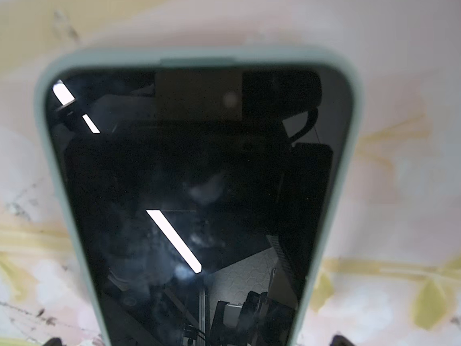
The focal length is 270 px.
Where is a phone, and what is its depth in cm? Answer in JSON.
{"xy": [197, 145], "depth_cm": 7.4}
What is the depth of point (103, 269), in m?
0.095
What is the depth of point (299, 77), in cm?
6.7
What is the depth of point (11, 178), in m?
0.082
